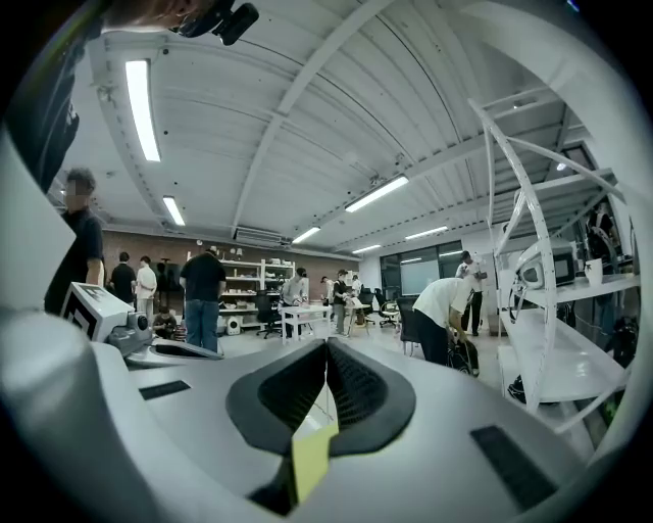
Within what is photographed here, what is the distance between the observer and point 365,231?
4738mm

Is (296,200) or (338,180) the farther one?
(296,200)

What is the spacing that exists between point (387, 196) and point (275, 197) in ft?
7.251

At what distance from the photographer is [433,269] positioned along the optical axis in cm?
429.6

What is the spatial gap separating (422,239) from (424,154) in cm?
329.7

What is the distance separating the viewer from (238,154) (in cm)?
166.3

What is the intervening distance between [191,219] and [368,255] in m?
5.399

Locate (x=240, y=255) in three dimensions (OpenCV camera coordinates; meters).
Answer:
(-2.402, -0.202, 3.893)

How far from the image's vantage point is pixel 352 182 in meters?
2.461

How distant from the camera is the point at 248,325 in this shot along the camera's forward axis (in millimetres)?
3673

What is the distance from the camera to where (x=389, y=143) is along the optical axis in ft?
5.330

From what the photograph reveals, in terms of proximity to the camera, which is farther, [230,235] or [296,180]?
[230,235]

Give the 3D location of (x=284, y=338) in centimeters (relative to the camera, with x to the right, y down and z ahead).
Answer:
(-82.0, 140.8, 266.3)

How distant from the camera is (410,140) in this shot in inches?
60.07

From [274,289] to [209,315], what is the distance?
2814 mm

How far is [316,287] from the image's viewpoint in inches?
213.17
